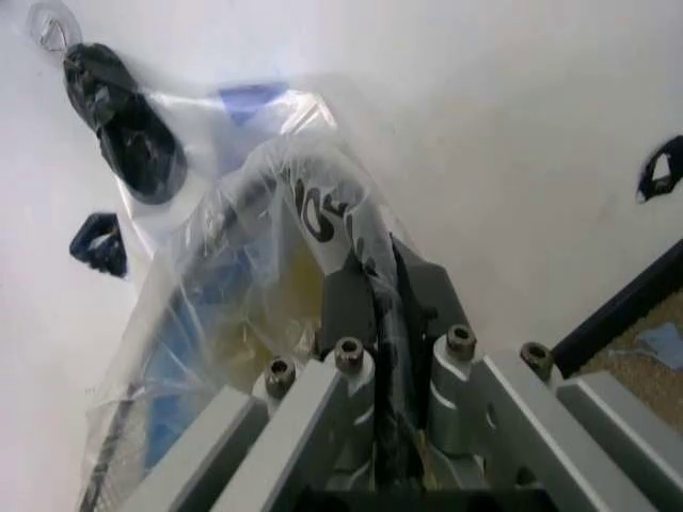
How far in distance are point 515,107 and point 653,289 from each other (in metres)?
0.296

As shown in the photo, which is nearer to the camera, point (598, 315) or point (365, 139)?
point (365, 139)

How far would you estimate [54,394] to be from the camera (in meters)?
0.422

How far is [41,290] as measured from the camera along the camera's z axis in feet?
1.217

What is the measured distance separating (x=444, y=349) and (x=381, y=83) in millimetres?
278

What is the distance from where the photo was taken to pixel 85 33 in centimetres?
29.0

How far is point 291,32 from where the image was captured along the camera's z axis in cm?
30.7

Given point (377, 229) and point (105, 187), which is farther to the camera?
point (105, 187)

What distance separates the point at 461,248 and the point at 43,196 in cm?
44.2

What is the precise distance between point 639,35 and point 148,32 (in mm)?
469

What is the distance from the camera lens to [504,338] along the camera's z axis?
1.526 feet

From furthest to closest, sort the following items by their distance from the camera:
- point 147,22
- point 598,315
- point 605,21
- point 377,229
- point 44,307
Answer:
1. point 598,315
2. point 44,307
3. point 605,21
4. point 147,22
5. point 377,229

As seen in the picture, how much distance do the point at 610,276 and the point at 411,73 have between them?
1.137 feet

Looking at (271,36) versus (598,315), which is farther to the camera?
(598,315)

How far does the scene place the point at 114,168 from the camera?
11.62 inches

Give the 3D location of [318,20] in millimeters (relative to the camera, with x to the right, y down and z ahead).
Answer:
(-17, -159, 306)

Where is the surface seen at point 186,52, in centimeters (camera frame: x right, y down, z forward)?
(-13.4, -13.6, 30.3)

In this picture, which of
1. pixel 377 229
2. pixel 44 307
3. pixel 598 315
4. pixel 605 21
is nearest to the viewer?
pixel 377 229

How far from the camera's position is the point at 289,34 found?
1.007ft

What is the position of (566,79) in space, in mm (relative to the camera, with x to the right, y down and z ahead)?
(234, -138, 349)

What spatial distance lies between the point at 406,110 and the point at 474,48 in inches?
3.01

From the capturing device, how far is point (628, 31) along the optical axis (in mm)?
340

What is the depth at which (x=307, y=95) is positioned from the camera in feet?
0.978
